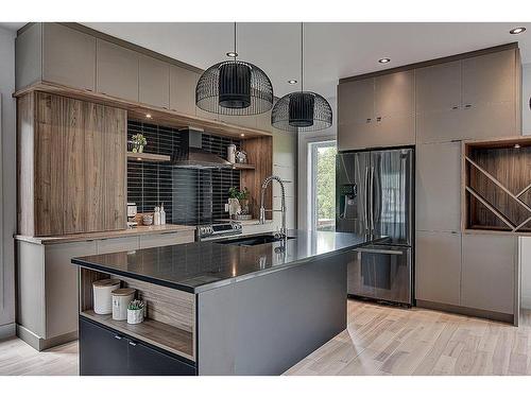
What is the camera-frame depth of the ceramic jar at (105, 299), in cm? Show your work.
Opposite edges: (106, 278), (106, 315)
Real size parallel to the image plane ≈ 21.8 cm
Size in the image = 315 − 278 = 37 px
Focal length ≈ 370 px
Distance from the camera = focal length × real size ÷ size in the image = 370 × 21.8 ÷ 37 = 218.0 cm
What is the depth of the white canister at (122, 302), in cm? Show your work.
Opposite edges: (123, 287), (123, 320)
Real size parallel to the image plane ≈ 19.1 cm
Size in the image = 320 − 287 = 33 px
Distance from the camera = focal length × real size ÷ size in the image = 370 × 19.1 ÷ 33 = 214.2 cm
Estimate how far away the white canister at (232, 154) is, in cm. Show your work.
Opposite edges: (231, 143), (231, 163)
Real size parallel to the image plane ≈ 30.3 cm
Size in the image = 163 − 143 = 20 px
Distance from the camera = focal length × real size ÷ size in the image = 370 × 30.3 ÷ 20 = 560.5 cm
